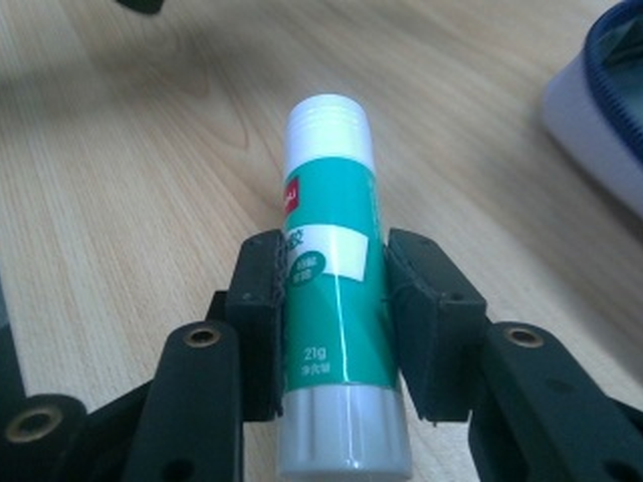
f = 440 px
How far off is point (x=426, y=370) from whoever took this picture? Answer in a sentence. The depth of point (x=426, y=370) is 7.3 centimeters.
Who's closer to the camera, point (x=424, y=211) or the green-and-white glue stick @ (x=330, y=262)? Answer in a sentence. When point (x=424, y=211) and the green-and-white glue stick @ (x=330, y=262) are compared by distance to the camera, the closer is the green-and-white glue stick @ (x=330, y=262).
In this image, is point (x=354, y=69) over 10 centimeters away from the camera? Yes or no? Yes.
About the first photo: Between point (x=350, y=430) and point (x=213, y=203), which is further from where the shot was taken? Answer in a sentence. Of the pair point (x=213, y=203) and point (x=350, y=430), the one farther out is point (x=213, y=203).
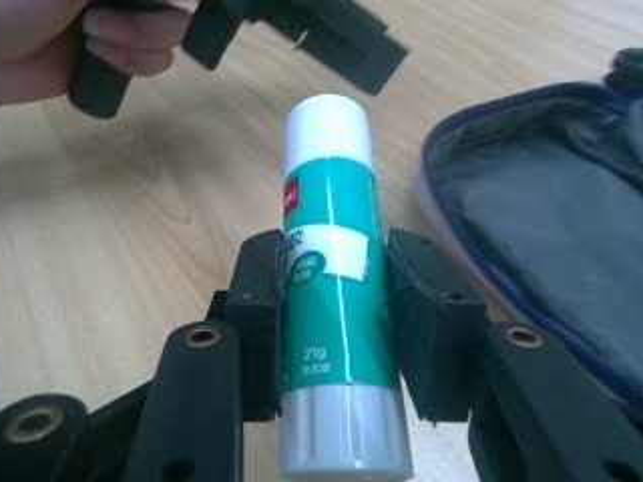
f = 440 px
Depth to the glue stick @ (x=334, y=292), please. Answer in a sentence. Seen from the camera, the glue stick @ (x=334, y=292) lies at a depth of 7.8 centimeters.
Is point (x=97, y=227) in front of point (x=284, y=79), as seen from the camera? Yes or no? Yes.
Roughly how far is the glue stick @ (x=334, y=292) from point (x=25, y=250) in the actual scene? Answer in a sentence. Taking depth into account, the glue stick @ (x=334, y=292) and point (x=25, y=250) are 19.1 centimeters apart.
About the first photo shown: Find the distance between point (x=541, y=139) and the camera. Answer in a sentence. Point (x=541, y=139) sits 16.9 centimeters from the camera.
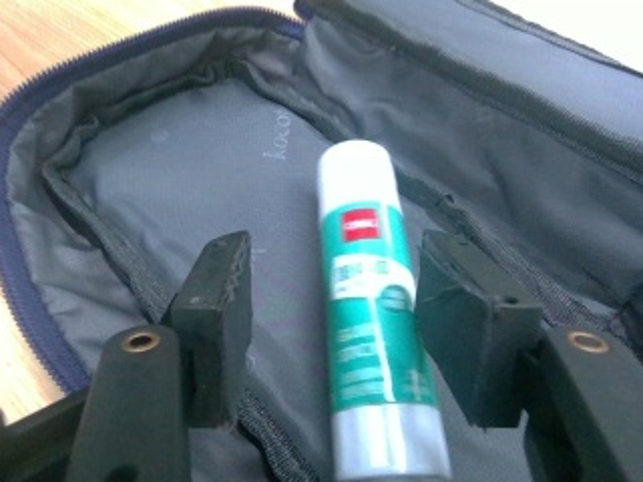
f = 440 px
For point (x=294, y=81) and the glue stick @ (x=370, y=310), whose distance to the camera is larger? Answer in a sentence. Of the two, point (x=294, y=81) and the glue stick @ (x=370, y=310), the farther is point (x=294, y=81).
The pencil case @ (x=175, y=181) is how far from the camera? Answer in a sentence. Judging by eye, the pencil case @ (x=175, y=181) is 15.5 centimeters from the camera.
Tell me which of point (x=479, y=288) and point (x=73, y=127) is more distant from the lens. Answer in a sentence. Of point (x=479, y=288) and point (x=73, y=127), the more distant from the viewpoint is point (x=73, y=127).
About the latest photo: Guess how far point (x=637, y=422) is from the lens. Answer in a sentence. Point (x=637, y=422) appears at a camera distance of 5.2 centimeters.
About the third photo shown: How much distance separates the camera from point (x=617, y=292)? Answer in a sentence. The depth at point (x=617, y=292) is 13.3 centimeters.
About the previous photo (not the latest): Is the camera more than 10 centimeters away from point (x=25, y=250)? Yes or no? Yes.
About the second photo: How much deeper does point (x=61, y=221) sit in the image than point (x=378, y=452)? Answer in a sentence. Seen from the camera, point (x=61, y=221) lies further off than point (x=378, y=452) by about 14.6 centimeters.
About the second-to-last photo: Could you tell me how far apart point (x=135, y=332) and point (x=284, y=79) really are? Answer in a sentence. Taking depth into account, point (x=135, y=332) and point (x=284, y=79) are 19.2 centimeters apart.
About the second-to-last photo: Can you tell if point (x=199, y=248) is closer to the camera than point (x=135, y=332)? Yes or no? No.
